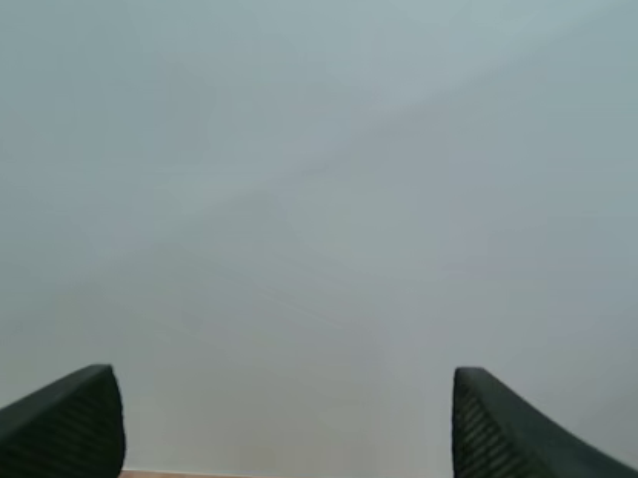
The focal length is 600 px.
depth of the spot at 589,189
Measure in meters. About 0.326 m
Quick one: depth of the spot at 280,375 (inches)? About 17.5 in
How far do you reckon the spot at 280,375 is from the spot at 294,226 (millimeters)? About 143 mm
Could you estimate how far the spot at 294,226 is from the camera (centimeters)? About 35.1 cm
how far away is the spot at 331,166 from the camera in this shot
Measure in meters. About 0.323 m
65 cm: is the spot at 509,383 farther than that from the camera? Nope
